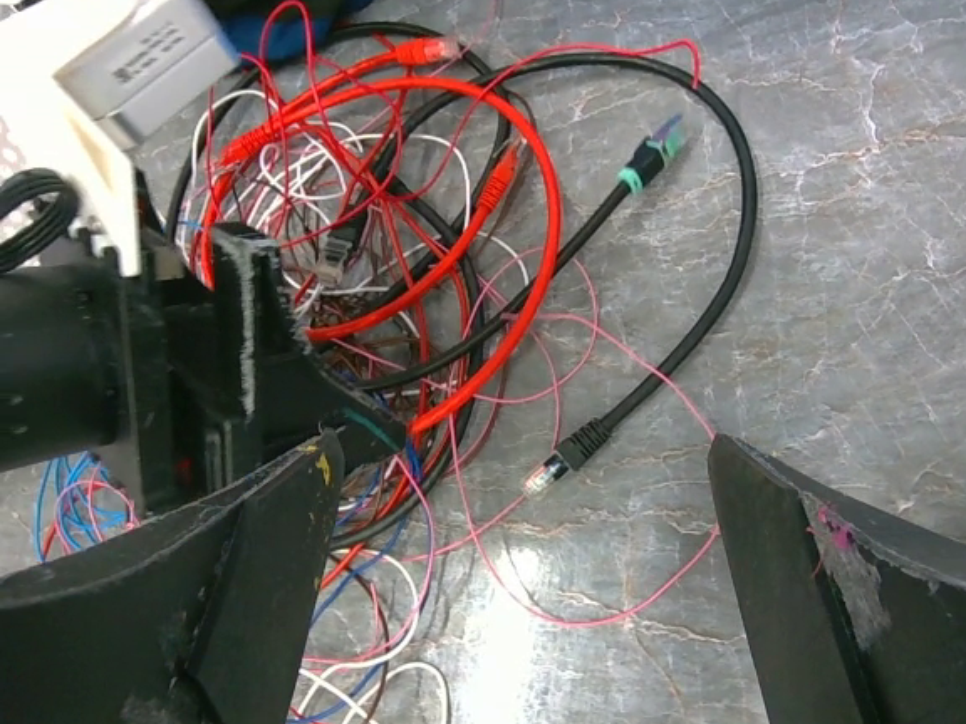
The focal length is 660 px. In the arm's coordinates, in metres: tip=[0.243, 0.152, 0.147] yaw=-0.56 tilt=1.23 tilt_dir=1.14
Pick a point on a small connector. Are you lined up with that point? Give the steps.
Small connector: at (591, 436)
Spot straight below the gripper: (636, 514)
Gap right in the picture ≈ -0.017 m
Gap up in the picture ≈ 0.032 m
Picture right, in the arm's axes = (cos(yaw), sin(yaw)) = (cos(-0.56), sin(-0.56)) = (0.847, -0.531)
Picture up, in the arm's axes = (-sin(yaw), cos(yaw)) = (0.531, 0.847)
Move = gap right × picture right + gap up × picture up = -0.017 × (0.847, -0.531) + 0.032 × (0.531, 0.847) = (0.003, 0.036) m
Target = tip + move = (0.243, 0.152) + (0.003, 0.036) = (0.246, 0.188) m
Distance to move = √(0.003² + 0.036²) = 0.036 m
Lined up (within 0.02 m)? 0.036 ≥ 0.02, so no
